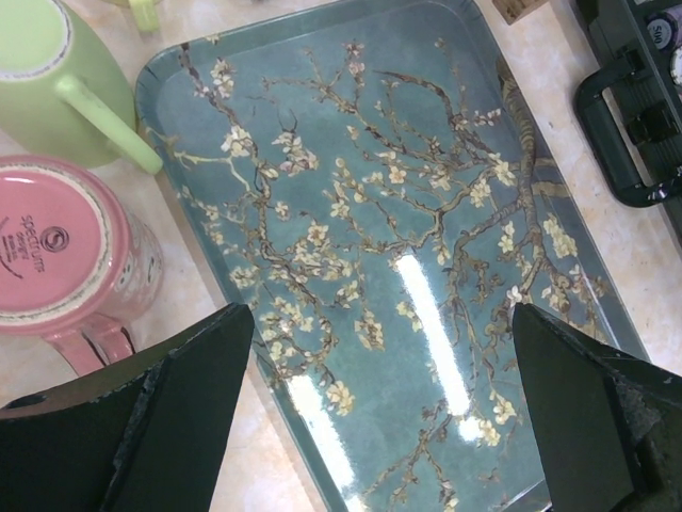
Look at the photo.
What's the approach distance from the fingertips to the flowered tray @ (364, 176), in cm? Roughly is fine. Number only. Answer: 21
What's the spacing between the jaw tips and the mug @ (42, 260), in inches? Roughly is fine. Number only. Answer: 7
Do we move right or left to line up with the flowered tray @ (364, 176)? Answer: left
